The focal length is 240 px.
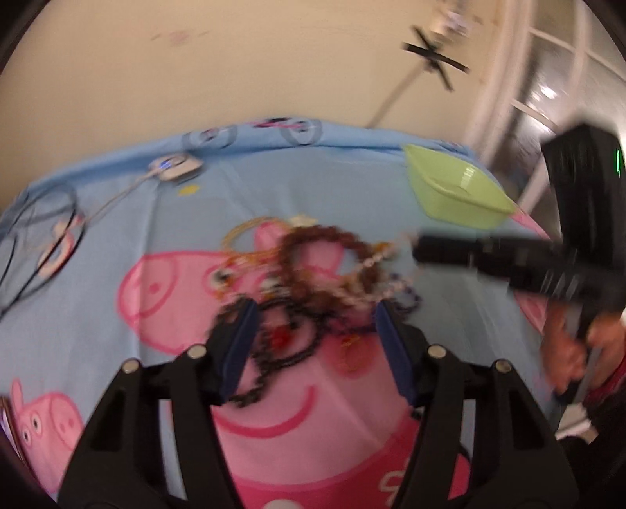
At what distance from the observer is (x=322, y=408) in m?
0.128

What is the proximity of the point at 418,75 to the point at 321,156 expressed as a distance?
32.0 centimetres

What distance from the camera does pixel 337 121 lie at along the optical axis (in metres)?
0.430

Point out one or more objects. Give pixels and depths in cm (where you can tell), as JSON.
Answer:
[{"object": "thin gold bangle", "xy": [247, 231]}, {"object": "black bead chain", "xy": [282, 352]}, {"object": "white corded controller", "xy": [176, 166], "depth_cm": 29.3}]

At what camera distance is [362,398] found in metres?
0.135

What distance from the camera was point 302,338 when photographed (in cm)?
16.3

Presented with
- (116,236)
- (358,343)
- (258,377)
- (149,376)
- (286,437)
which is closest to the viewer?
(149,376)

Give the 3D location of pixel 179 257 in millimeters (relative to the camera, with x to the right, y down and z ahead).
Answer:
(-126, 7, 197)

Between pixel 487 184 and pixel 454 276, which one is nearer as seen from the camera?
pixel 454 276

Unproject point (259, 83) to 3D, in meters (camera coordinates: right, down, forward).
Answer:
(-0.093, -0.275, 0.325)

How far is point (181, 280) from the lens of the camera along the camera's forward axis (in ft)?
0.591

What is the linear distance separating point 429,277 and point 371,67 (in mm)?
405

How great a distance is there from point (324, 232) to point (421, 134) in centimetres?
47.3

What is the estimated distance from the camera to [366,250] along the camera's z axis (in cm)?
22.1

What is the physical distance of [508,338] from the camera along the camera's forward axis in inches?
6.88

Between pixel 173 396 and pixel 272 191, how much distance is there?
26.4cm

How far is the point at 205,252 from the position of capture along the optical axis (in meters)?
0.206

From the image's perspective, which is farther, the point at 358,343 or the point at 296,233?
the point at 296,233
